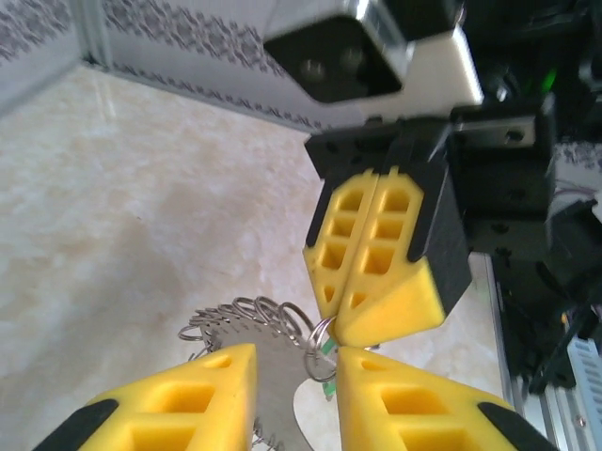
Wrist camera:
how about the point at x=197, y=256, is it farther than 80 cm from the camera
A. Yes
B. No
B. No
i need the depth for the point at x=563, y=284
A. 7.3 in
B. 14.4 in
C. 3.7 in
B. 14.4 in
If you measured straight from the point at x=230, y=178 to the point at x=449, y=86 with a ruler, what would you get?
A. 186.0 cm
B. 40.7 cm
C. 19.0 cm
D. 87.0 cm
B. 40.7 cm
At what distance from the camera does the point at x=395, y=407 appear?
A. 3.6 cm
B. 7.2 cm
B. 7.2 cm
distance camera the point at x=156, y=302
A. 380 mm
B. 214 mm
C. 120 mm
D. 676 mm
A. 380 mm
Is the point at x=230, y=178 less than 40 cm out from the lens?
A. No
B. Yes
A. No
